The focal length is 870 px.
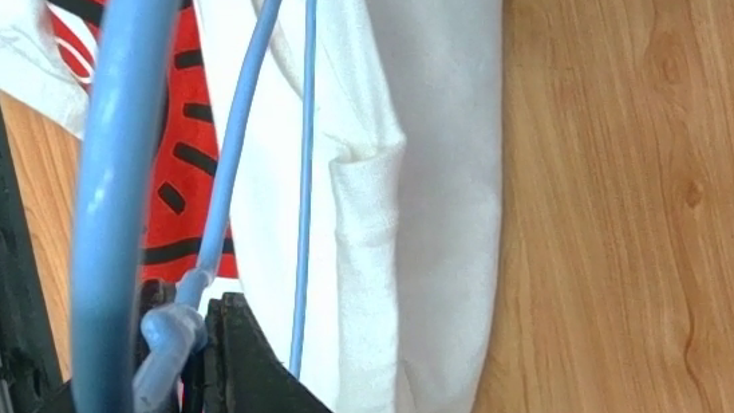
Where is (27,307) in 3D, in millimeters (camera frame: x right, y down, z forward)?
(-157, 47, 378)

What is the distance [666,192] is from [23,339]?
277 millimetres

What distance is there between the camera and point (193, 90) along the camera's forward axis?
1.044 ft

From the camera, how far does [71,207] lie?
1.170 feet

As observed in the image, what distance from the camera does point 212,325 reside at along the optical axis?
0.407 ft

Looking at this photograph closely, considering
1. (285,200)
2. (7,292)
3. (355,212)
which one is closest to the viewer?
(355,212)

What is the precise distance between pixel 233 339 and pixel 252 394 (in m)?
0.021

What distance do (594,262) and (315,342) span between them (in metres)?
0.112

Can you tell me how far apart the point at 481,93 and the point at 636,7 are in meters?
0.065

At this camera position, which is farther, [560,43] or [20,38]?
[560,43]

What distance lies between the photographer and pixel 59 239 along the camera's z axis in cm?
35.8

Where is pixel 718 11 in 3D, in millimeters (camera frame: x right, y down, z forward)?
(122, -69, 334)

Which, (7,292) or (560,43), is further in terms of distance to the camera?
(7,292)

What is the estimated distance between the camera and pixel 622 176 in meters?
0.340

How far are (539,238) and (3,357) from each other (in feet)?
0.792

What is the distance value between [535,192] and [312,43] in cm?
10.6

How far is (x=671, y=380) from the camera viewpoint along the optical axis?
344 mm

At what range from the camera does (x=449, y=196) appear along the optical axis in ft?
1.068

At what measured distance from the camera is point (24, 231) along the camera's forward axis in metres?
0.373

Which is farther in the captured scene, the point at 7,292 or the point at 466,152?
the point at 7,292

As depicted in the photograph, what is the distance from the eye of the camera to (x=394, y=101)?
0.319 m

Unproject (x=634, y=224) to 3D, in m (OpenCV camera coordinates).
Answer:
(0.095, 0.007, 0.341)

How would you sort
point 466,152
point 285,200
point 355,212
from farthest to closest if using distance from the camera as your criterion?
1. point 466,152
2. point 285,200
3. point 355,212
